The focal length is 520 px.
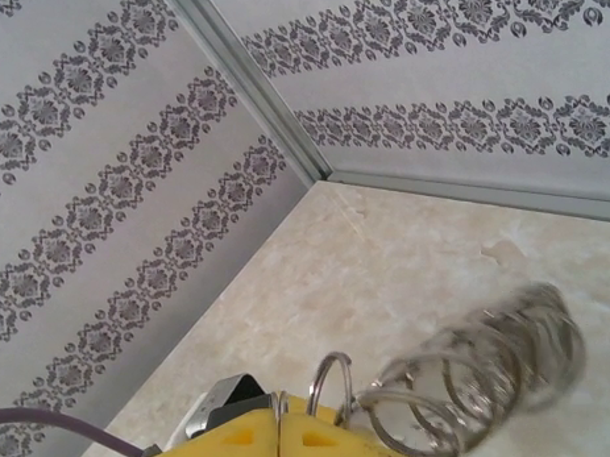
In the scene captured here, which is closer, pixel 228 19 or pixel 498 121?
pixel 498 121

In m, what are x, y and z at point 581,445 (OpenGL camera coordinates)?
(0.191, -0.151, -0.361)

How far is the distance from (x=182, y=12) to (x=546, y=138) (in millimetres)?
495

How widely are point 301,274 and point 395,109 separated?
23.8 centimetres

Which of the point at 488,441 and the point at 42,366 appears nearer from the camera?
the point at 488,441

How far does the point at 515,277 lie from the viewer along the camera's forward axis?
0.491 metres

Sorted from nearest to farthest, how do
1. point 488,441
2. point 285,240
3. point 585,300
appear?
1. point 488,441
2. point 585,300
3. point 285,240

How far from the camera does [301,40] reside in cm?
64.8

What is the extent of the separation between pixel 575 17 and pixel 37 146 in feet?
1.938

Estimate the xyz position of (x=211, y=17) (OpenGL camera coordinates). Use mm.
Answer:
(-130, 293, -721)

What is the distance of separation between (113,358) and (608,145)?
65.9 cm

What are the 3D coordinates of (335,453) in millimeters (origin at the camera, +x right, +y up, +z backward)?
(4, -32, -74)

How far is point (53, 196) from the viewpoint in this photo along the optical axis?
25.81 inches

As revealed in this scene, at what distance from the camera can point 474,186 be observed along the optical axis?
0.622 meters

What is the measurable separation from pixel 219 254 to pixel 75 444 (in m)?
0.343

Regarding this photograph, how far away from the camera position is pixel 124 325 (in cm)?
73.5

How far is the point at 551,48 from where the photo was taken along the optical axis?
436 millimetres

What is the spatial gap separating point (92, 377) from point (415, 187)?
0.521 metres

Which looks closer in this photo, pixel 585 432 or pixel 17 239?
pixel 585 432

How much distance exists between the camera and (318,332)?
0.587 metres

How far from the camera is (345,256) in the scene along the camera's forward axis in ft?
2.152

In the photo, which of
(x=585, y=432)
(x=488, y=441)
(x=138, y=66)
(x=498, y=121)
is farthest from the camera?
(x=138, y=66)

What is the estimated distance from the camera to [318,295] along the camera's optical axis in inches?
24.96
